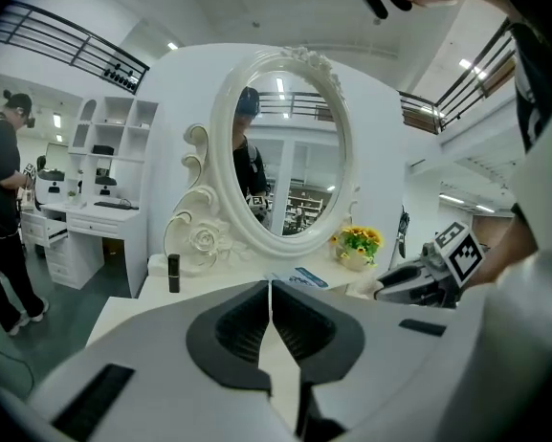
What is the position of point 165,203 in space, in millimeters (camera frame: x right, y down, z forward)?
(-1138, -171, 1248)

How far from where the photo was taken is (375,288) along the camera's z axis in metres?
0.22

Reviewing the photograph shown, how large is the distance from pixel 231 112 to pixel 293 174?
2.76m

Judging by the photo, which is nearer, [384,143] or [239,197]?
[239,197]

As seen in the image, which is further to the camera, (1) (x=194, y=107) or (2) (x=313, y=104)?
(2) (x=313, y=104)

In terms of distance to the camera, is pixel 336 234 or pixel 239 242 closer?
pixel 239 242

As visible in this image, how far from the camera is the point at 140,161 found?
3.378ft

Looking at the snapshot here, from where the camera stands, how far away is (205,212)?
28.1 cm

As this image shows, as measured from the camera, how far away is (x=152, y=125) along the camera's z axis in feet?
3.17

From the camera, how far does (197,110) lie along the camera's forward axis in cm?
113.6

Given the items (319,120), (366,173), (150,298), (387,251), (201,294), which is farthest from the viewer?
(319,120)

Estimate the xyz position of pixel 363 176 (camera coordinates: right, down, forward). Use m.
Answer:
(0.406, -0.202, 0.601)

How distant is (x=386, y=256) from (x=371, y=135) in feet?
2.30

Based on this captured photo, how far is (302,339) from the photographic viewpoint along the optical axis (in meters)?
0.07

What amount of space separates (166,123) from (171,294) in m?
1.76

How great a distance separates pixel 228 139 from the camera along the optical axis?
0.863ft

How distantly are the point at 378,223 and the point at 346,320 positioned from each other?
0.81 metres

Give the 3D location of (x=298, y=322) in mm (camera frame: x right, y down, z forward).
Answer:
(13, 59, 74)

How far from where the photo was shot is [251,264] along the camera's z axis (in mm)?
365

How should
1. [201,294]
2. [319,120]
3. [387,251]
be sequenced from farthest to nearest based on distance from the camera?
[319,120] > [387,251] > [201,294]

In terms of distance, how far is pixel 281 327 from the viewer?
0.298 ft

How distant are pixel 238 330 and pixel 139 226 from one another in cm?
165.7

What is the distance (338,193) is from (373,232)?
7.85 inches
